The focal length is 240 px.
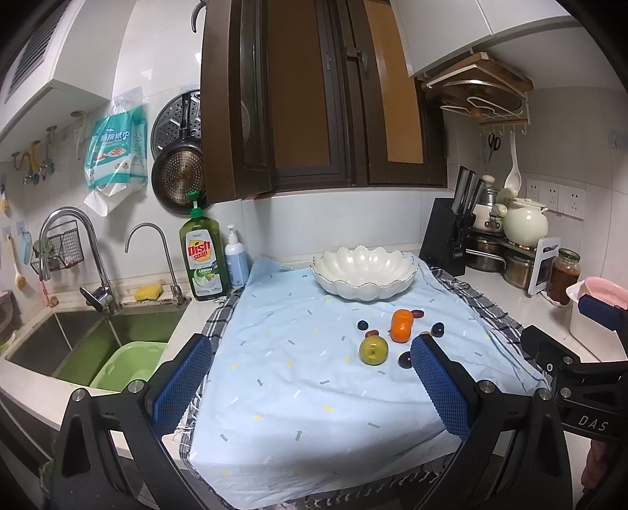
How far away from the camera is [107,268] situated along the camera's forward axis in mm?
639

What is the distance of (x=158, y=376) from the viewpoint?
68 millimetres

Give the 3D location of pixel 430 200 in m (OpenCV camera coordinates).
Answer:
(0.424, -0.234, 0.759)

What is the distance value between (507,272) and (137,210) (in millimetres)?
1180

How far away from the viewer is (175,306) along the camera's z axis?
612 millimetres

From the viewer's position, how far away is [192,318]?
0.534m

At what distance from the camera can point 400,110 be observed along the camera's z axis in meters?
0.710

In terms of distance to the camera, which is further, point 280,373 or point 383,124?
point 383,124

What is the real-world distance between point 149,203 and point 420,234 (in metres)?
0.918

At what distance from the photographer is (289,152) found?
77.9cm

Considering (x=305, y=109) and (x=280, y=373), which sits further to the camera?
(x=305, y=109)

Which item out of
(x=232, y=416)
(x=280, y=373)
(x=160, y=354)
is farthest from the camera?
(x=160, y=354)

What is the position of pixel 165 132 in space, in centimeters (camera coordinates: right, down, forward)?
(-43.0, -39.9, 53.6)

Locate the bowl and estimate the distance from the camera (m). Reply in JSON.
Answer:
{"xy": [364, 272], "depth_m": 0.704}

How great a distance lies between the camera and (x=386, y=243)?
788 mm

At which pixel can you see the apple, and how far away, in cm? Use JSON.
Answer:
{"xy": [374, 352], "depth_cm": 35.2}

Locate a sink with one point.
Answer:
(98, 345)

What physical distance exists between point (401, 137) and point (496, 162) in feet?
1.192

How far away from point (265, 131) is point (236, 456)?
706 millimetres

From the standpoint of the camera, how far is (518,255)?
51.0 centimetres
